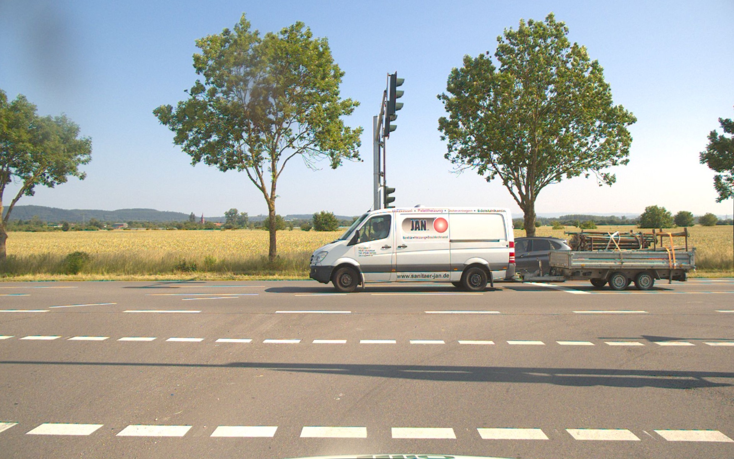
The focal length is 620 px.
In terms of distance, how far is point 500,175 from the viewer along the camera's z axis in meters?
34.7

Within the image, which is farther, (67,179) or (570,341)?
(67,179)

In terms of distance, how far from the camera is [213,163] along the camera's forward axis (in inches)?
1371

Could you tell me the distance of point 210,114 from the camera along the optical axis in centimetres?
3310

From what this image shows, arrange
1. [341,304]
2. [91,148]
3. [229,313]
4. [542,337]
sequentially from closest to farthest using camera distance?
[542,337] → [229,313] → [341,304] → [91,148]

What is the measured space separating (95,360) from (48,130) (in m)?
29.6

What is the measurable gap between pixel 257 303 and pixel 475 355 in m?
7.14

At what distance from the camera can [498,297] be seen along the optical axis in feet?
50.6

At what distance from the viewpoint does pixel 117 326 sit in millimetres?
10077

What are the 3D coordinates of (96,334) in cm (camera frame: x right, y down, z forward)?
(-418, 157, 934)

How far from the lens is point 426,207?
17368mm

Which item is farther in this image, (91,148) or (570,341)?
(91,148)

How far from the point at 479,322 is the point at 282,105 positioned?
2167 cm

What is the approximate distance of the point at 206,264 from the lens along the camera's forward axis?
3246 cm

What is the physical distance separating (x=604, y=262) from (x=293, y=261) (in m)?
18.8

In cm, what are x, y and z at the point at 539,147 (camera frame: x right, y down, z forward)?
(855, -383, 3171)

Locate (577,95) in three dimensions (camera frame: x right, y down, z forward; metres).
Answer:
(10.69, -6.51, 32.33)

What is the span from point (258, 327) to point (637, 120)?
2889 centimetres

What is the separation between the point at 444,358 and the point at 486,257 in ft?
33.1

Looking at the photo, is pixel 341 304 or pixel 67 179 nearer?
pixel 341 304

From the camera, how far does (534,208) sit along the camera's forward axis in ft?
107

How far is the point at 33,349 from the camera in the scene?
810cm

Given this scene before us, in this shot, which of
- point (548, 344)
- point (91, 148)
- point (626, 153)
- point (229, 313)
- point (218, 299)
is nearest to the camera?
point (548, 344)
